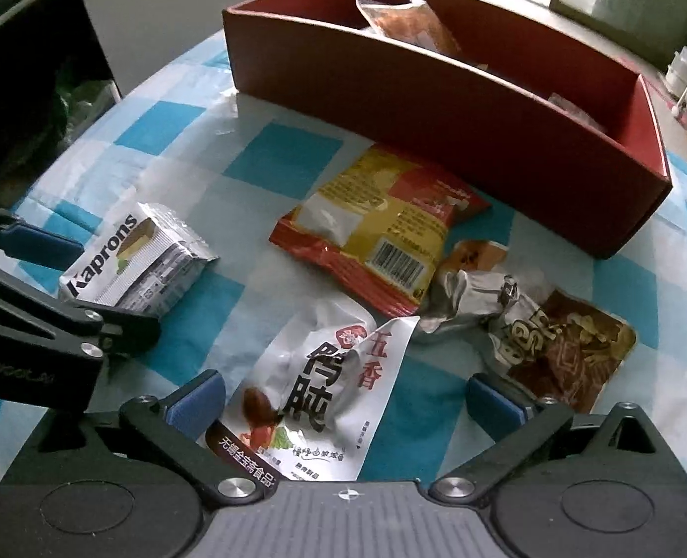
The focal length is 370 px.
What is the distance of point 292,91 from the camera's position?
224 mm

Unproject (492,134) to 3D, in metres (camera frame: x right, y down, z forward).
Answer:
(0.077, -0.076, 0.170)

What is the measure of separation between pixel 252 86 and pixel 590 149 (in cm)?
22.3

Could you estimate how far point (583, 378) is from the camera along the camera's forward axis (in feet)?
0.45

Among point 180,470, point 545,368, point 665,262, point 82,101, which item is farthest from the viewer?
point 82,101

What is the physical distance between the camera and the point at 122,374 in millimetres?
147

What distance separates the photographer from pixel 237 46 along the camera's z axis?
21.3 centimetres

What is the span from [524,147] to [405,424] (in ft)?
0.47

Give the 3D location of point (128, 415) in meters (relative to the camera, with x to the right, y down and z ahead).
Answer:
(-0.053, 0.033, 0.075)

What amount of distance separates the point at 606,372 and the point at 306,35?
0.793 feet

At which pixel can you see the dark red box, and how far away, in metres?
(448, 107), 0.173 metres

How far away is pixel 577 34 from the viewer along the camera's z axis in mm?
1039

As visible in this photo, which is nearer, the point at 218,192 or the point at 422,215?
the point at 422,215

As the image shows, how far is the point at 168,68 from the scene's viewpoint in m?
0.28

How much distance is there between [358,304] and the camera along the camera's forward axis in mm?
159

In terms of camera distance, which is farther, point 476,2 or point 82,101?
point 82,101

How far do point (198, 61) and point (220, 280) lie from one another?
24.8 cm

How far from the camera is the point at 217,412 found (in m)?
0.12
